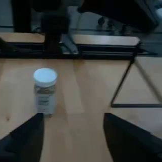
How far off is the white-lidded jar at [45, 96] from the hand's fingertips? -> 22.2 centimeters
